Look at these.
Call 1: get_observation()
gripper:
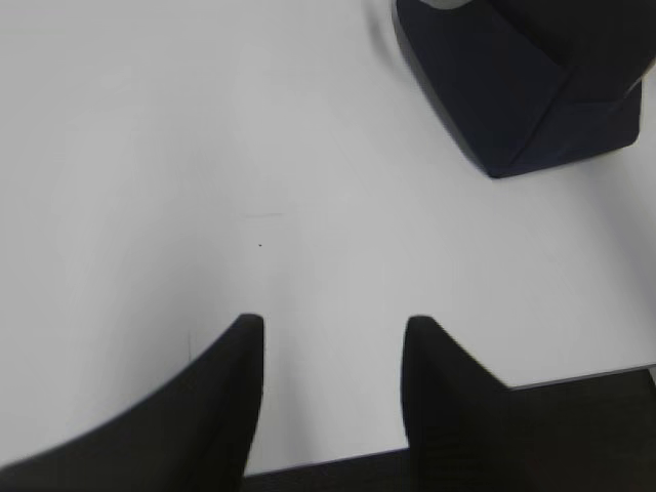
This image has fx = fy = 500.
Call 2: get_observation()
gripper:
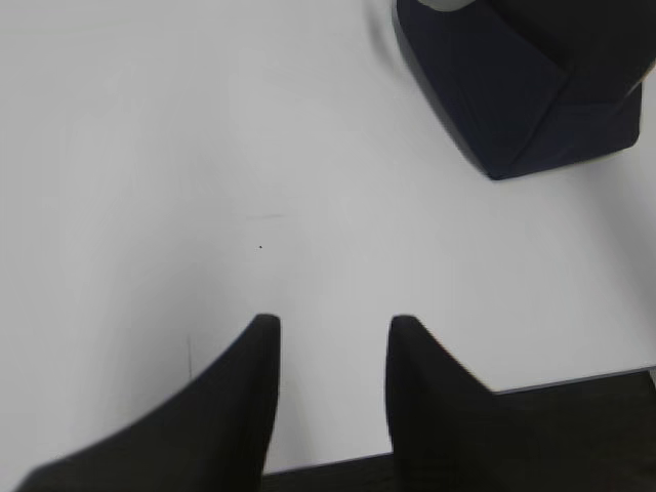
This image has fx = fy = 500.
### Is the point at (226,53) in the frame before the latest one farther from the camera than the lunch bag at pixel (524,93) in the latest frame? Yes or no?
yes

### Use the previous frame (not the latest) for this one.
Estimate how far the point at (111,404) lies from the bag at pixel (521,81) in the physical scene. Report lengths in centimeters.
35.1

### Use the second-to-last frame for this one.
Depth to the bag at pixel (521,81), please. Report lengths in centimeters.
35.5

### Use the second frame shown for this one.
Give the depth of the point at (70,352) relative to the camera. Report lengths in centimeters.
34.3

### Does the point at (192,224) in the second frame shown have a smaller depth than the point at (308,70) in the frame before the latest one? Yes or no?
yes

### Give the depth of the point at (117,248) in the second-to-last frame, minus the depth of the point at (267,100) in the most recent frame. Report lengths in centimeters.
-7.6

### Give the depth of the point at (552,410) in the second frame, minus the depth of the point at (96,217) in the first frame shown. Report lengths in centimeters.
-5.2

